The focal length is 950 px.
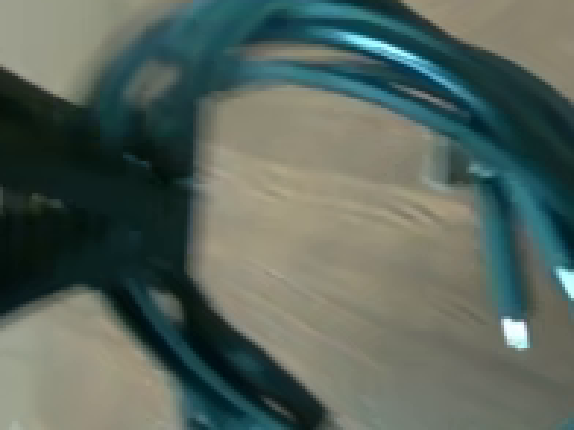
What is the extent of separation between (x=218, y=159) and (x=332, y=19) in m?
0.544

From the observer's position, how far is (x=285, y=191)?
640 mm

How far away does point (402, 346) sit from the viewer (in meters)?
0.515

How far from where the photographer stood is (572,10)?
45.6 centimetres

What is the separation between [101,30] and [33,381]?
34.9 centimetres

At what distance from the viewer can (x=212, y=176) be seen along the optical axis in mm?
727

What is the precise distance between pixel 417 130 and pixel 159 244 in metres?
0.358

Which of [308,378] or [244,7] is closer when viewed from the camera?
[244,7]

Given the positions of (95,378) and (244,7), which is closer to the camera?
(244,7)

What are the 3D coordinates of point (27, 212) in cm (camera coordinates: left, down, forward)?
(5.2, -0.1, 19.9)

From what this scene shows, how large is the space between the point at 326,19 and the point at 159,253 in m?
0.060

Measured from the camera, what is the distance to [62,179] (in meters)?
0.187

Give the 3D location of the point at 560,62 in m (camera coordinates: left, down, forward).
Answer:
(-0.134, -0.074, 0.456)

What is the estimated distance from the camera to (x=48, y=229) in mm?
199

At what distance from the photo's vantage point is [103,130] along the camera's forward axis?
20.2 cm

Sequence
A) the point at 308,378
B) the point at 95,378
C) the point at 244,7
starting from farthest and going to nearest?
the point at 95,378 → the point at 308,378 → the point at 244,7

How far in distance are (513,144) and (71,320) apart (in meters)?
0.769

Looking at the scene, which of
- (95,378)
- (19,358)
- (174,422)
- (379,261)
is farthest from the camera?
(19,358)

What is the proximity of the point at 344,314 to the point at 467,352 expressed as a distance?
0.349 feet

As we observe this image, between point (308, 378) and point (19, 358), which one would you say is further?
point (19, 358)

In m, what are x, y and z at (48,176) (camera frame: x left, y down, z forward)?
(0.045, -0.007, 0.186)

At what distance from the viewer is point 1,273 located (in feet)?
0.641

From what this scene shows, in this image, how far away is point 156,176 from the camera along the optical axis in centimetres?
20.0
